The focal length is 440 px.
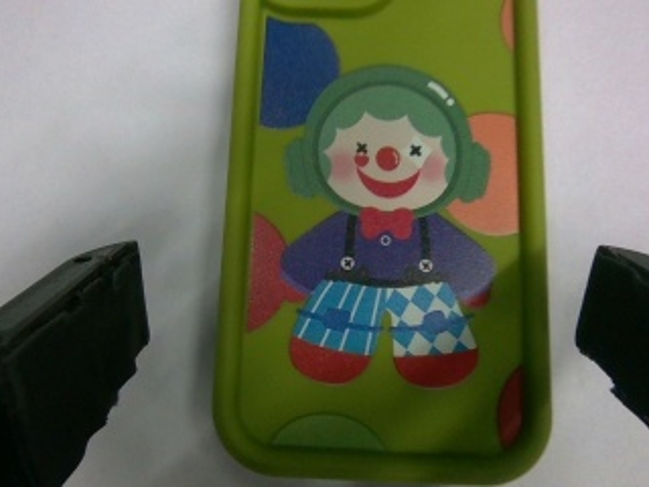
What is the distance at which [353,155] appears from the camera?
0.352ft

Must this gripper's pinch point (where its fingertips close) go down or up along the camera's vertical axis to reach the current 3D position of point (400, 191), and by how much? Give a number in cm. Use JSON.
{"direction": "up", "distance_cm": 2.0}

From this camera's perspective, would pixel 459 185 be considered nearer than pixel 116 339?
No

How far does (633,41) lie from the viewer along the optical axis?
0.123m

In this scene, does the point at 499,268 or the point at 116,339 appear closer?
the point at 116,339

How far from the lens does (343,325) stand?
102mm

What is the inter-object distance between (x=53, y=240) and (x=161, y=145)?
38mm

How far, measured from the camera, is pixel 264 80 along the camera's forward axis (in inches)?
4.34

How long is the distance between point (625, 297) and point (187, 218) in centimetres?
9.9

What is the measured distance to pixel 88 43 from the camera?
124mm

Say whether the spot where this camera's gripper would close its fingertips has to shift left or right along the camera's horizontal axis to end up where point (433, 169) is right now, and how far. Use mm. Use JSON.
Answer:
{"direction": "right", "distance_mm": 18}

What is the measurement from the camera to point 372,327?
10.2cm

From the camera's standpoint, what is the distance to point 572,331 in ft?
0.370

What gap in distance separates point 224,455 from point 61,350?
0.061 m

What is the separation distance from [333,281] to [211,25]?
82 mm

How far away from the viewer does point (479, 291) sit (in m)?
0.102

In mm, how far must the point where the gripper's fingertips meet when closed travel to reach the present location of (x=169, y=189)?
55

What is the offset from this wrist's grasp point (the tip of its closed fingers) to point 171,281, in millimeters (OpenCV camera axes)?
(-49, 2, 2)

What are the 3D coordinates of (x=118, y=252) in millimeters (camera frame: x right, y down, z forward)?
(-37, 2, 79)

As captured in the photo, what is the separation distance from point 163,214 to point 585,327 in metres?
0.105

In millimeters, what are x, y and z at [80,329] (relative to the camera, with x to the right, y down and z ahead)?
(-38, 13, 67)

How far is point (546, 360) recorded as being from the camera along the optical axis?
0.326 ft

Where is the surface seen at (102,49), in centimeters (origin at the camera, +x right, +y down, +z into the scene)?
(-6.3, -5.5, 12.4)

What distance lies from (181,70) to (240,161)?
0.039 m

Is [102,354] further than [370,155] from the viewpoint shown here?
No
